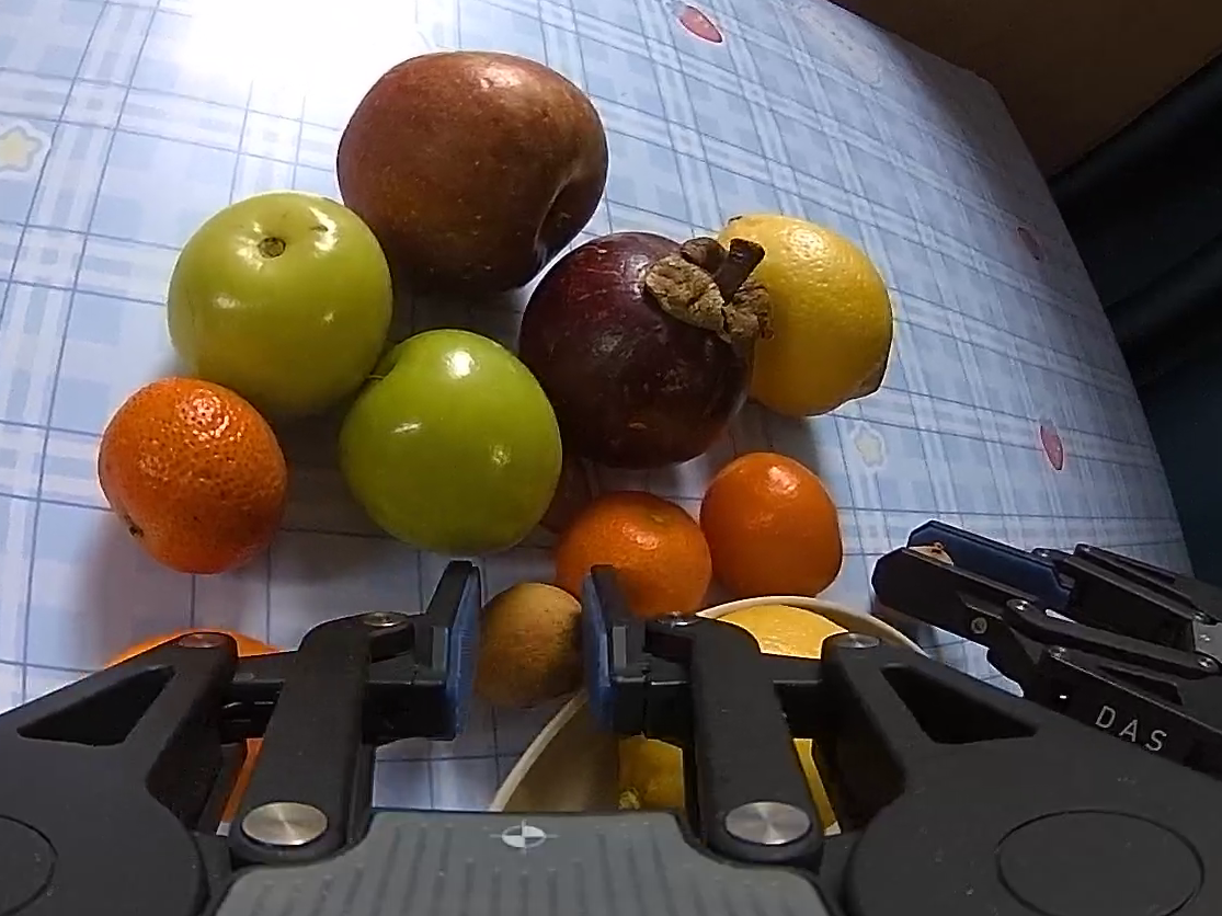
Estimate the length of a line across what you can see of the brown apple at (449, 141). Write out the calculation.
Physical span ≈ 5.7 cm
Endpoints: (383, 75), (559, 251)
Apparent span = sqrt((559 - 383)^2 + (251 - 75)^2) = 249 px
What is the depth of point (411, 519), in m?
0.15
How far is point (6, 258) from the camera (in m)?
0.15
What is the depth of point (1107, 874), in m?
0.04
